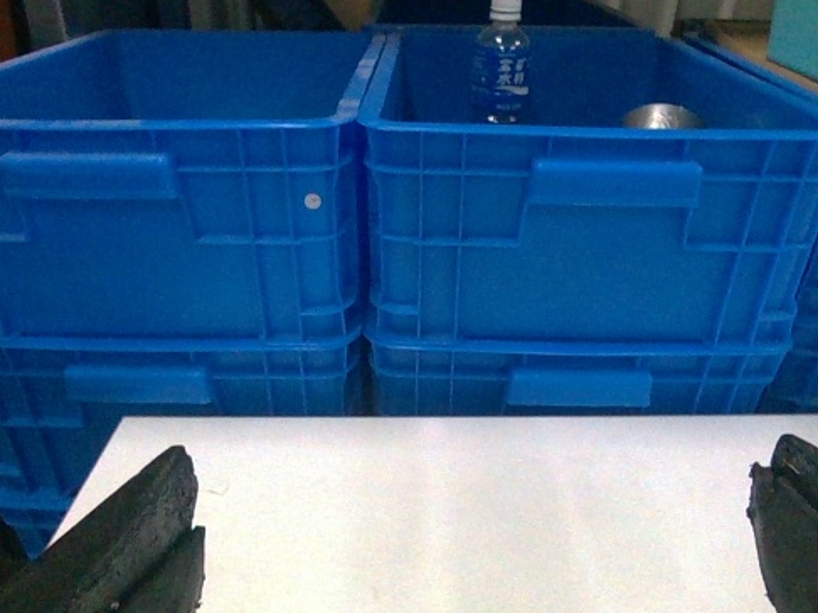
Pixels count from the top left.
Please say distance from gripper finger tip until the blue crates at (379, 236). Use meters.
0.359
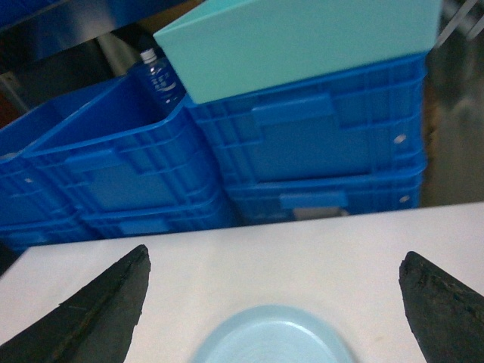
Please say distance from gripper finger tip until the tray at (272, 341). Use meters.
0.283
